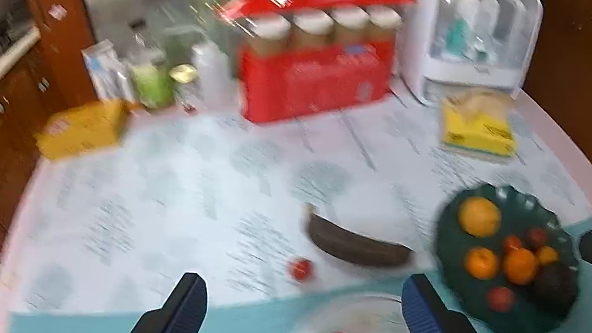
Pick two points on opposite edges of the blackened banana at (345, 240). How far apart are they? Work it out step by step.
Actual size ≈ 12.3 cm
Endpoints: (307, 224), (400, 265)
Size in pixels = √((400 - 307)² + (265 - 224)²) = 102 px
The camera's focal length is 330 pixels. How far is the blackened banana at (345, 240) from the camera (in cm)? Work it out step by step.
Depth = focal length · actual size / size in pixels = 330 · 12.3 / 102 = 39.8 cm
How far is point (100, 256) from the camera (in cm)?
39.7
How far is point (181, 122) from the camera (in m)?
0.585
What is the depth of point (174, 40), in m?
0.542
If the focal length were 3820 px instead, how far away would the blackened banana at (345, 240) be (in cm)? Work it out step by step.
Depth = focal length · actual size / size in pixels = 3820 · 12.3 / 102 = 460.6 cm
